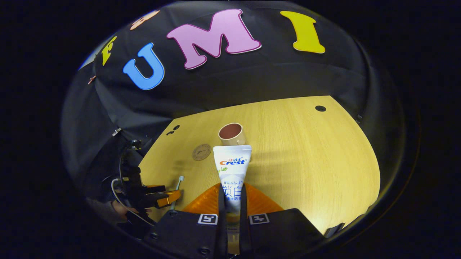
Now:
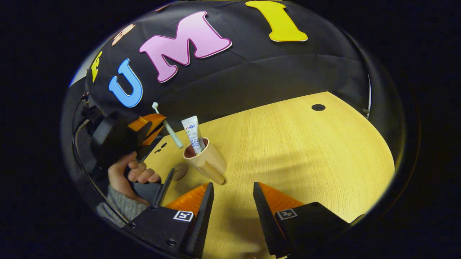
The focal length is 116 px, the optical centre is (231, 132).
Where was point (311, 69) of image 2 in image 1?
[320, 76]
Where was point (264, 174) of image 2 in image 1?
[280, 152]
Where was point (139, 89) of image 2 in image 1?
[160, 72]
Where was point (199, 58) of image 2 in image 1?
[229, 53]
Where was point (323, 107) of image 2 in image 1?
[324, 109]
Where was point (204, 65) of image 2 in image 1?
[231, 60]
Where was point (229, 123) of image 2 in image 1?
[246, 112]
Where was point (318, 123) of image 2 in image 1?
[319, 122]
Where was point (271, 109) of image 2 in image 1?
[282, 104]
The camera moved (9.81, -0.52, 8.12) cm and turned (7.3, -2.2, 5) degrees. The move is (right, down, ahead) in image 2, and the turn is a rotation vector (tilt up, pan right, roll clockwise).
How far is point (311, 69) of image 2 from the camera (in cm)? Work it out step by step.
Match in image 1: (320, 76)
Lens distortion: too large to triangulate
Estimated depth ≈ 31.8 cm
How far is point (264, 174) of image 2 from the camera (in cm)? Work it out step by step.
Match in image 1: (280, 152)
Lens distortion: too large to triangulate
Estimated depth ≈ 23.2 cm
